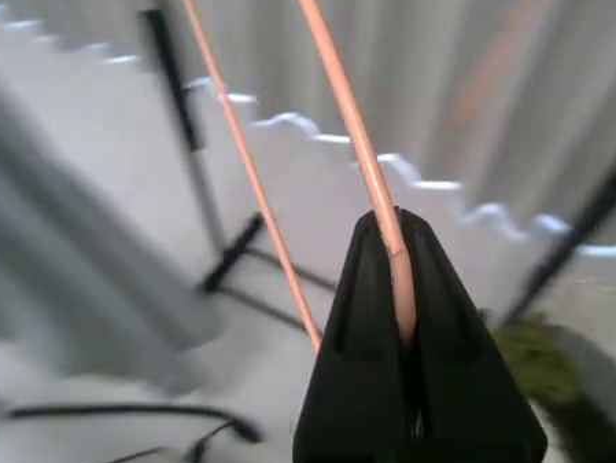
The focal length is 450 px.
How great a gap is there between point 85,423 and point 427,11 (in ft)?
4.286

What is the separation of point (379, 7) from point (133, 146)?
96.1 centimetres

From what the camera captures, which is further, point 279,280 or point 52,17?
point 52,17

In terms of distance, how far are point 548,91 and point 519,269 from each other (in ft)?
1.731

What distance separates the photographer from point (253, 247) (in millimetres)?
1359

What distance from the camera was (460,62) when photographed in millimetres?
1156

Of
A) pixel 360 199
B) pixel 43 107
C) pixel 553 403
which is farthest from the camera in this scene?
pixel 43 107

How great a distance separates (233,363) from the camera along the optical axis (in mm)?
1156

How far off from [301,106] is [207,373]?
0.960 metres

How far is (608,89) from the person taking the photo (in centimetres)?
96.9

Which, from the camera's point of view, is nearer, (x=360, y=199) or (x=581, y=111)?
(x=581, y=111)

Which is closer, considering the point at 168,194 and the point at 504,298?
the point at 504,298

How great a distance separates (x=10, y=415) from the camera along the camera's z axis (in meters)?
1.074

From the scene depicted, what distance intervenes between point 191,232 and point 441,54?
2.927 ft

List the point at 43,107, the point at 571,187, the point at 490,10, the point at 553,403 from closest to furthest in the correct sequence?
the point at 553,403 < the point at 490,10 < the point at 571,187 < the point at 43,107

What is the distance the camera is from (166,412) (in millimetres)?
1085

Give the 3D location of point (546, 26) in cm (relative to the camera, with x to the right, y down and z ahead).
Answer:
(54.7, -47.0, 96.1)

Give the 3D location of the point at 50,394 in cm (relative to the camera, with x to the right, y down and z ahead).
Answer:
(-60.9, 38.9, 110.5)

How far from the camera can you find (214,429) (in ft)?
3.476

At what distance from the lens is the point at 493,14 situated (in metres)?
1.031

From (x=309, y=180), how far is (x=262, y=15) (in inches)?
20.76

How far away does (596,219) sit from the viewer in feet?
1.813

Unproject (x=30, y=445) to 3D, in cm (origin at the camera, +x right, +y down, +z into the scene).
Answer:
(-61.3, 47.7, 103.6)
